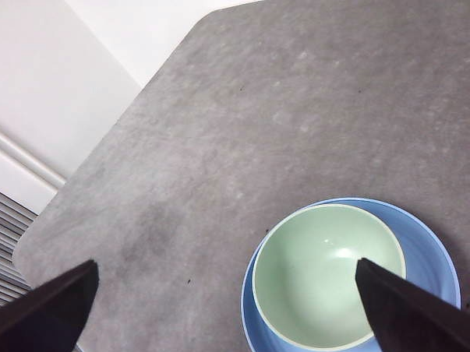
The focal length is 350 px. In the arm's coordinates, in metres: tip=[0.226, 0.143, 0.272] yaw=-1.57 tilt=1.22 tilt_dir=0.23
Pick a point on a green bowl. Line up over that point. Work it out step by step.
Green bowl: at (327, 272)
Spot straight below the gripper: below the picture
Gap right in the picture: about -0.023 m
Gap up in the picture: about 0.127 m
Picture right, in the arm's axes = (cos(yaw), sin(yaw)) = (cos(-1.57), sin(-1.57)) = (0.001, -1.000)
Picture up, in the arm's axes = (-sin(yaw), cos(yaw)) = (1.000, 0.001)
Move = gap right * picture right + gap up * picture up = -0.023 * (0.001, -1.000) + 0.127 * (1.000, 0.001) = (0.127, 0.023) m
Goal = tip + move = (0.226, 0.143) + (0.127, 0.023) = (0.353, 0.166) m
Distance to move = sqrt(0.127^2 + 0.023^2) = 0.129 m
Lined up before the move (within 0.02 m)? 0.129 >= 0.02, so no
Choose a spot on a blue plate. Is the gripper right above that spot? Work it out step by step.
Blue plate: at (431, 252)
Spot straight below the gripper: below the picture
Gap right in the picture: about 0.073 m
Gap up in the picture: about 0.116 m
Picture right, in the arm's axes = (cos(yaw), sin(yaw)) = (cos(-1.57), sin(-1.57)) = (0.001, -1.000)
Picture up, in the arm's axes = (-sin(yaw), cos(yaw)) = (1.000, 0.001)
Move = gap right * picture right + gap up * picture up = 0.073 * (0.001, -1.000) + 0.116 * (1.000, 0.001) = (0.116, -0.073) m
Goal = tip + move = (0.226, 0.143) + (0.116, -0.073) = (0.342, 0.070) m
Distance to move = sqrt(0.116^2 + (-0.073)^2) = 0.137 m
Lined up (within 0.02 m)? 0.137 >= 0.02, so no
